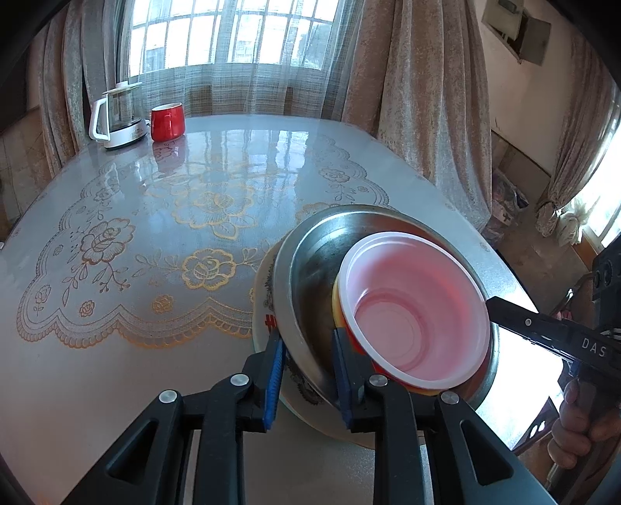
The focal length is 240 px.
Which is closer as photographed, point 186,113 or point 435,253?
point 435,253

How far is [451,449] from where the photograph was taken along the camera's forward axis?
42 millimetres

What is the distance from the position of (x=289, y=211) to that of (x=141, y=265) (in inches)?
7.66

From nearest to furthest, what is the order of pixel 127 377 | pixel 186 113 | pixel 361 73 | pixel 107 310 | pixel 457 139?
pixel 127 377 → pixel 107 310 → pixel 361 73 → pixel 186 113 → pixel 457 139

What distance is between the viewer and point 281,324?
0.365 ft

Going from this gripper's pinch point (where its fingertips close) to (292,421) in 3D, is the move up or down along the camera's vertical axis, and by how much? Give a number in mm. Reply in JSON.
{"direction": "down", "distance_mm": 72}

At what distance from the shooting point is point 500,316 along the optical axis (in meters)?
0.130

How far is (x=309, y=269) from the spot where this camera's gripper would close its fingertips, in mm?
41

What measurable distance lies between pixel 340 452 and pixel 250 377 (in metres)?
0.115

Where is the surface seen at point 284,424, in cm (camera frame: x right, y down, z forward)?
(-1.7, 10.8, 14.2)

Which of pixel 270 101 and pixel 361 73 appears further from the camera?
pixel 270 101

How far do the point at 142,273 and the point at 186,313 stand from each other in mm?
73

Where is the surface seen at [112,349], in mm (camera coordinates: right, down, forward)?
(-167, 67, 143)

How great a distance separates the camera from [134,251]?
21.5cm

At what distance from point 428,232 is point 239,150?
405 mm

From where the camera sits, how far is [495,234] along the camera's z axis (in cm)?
157.5

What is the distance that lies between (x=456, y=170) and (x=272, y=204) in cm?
113.0

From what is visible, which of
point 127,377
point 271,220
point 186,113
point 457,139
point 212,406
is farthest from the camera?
point 457,139

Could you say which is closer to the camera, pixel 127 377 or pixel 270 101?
pixel 127 377

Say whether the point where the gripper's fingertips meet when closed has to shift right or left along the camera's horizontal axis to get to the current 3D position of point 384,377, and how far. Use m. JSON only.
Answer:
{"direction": "right", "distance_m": 0.028}

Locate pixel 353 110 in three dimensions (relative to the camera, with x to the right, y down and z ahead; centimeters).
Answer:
(18.8, -67.9, 82.8)

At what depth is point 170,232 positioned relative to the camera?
24.4 cm

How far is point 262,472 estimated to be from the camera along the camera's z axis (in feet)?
0.375

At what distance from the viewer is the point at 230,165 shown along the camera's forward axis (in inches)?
14.78

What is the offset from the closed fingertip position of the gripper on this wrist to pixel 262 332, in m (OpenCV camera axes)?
(-0.027, 0.002, 0.007)

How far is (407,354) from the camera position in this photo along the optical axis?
6.29 inches

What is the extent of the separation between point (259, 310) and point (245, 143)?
1.468 feet
